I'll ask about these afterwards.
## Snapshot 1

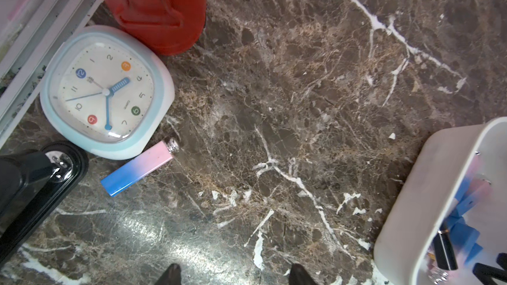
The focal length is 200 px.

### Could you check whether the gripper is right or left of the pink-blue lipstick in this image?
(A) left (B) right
B

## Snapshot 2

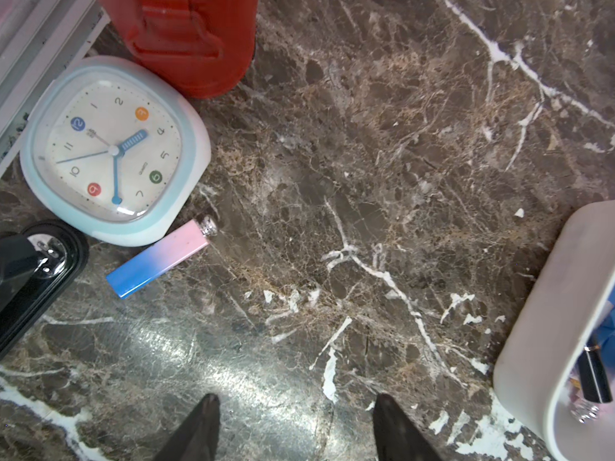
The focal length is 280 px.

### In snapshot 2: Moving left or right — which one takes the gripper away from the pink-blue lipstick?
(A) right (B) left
A

